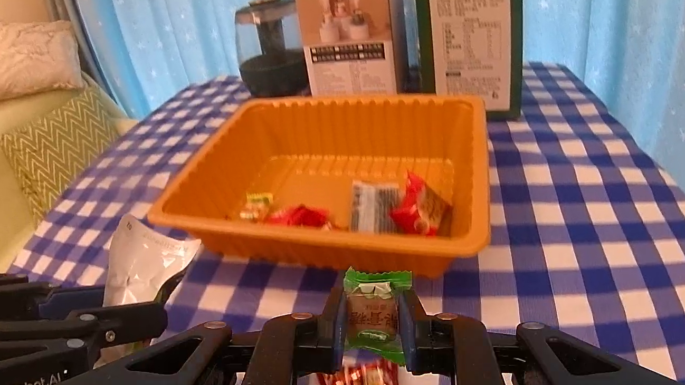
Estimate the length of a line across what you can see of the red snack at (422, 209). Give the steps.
Physical span ≈ 3.8 cm
Opposite edges: (402, 199), (443, 220)
Apparent span = sqrt((443 - 402)^2 + (220 - 199)^2) = 46 px
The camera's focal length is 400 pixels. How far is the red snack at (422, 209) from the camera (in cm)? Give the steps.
Depth = focal length * physical span / apparent span = 400 * 3.8 / 46 = 33.0 cm
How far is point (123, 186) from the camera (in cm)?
46.5
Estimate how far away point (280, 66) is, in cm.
59.9
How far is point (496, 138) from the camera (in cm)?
44.8
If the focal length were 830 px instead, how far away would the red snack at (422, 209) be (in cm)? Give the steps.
Depth = focal length * physical span / apparent span = 830 * 3.8 / 46 = 68.6 cm
